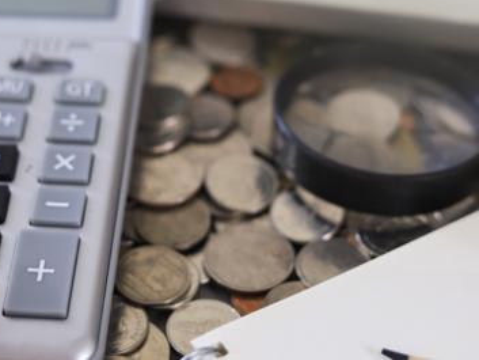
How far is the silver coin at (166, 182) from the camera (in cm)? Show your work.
Opposite edges: (131, 179), (202, 179)
Actual size: about 2.1 cm
Apparent size = 202 - 131 = 71 px
Focal length: about 1340 px
Distance from the camera = focal length * actual size / apparent size = 1340 * 2.1 / 71 = 39.6 cm
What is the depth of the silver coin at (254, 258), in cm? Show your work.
Opposite edges: (203, 257), (294, 257)
Actual size: about 2.5 cm
Apparent size = 294 - 203 = 91 px
Distance from the camera = focal length * actual size / apparent size = 1340 * 2.5 / 91 = 36.8 cm
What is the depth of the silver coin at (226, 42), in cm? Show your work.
Opposite edges: (190, 41), (255, 49)
Actual size: about 2.1 cm
Apparent size = sqrt((255 - 190)^2 + (49 - 41)^2) = 65 px
Distance from the camera = focal length * actual size / apparent size = 1340 * 2.1 / 65 = 43.3 cm
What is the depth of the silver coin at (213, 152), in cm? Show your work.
Opposite edges: (188, 158), (245, 135)
Actual size: about 1.8 cm
Apparent size = sqrt((245 - 188)^2 + (158 - 135)^2) = 61 px
Distance from the camera = focal length * actual size / apparent size = 1340 * 1.8 / 61 = 39.5 cm
